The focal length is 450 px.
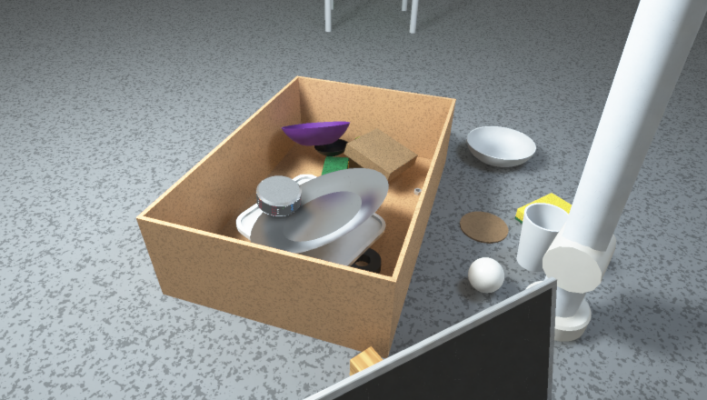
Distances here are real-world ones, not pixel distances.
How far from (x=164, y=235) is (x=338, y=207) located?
29.4cm

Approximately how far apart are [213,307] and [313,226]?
0.21m

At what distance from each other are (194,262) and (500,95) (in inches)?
45.85

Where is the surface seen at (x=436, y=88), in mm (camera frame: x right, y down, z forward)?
(281, -377, 1508)

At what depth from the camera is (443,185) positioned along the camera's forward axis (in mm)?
1051

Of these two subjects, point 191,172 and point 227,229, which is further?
point 227,229

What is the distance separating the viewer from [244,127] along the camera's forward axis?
913mm

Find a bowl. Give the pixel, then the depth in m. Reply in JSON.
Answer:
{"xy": [316, 133], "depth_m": 0.975}

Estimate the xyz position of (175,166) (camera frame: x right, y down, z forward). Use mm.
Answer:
(-435, -81, 1091)

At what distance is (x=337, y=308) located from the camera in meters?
0.64

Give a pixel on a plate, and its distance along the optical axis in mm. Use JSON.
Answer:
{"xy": [323, 211], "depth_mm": 815}

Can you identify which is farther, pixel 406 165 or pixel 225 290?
pixel 406 165

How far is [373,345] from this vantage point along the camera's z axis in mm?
668

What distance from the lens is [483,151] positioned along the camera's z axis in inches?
46.10

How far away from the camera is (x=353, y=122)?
1.15 m

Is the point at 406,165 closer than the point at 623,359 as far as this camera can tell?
No

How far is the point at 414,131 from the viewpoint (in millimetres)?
1106

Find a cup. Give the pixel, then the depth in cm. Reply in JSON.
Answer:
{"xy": [537, 235], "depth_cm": 77.3}

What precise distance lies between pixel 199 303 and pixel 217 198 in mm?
211

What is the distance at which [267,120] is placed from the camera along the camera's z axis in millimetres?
1004
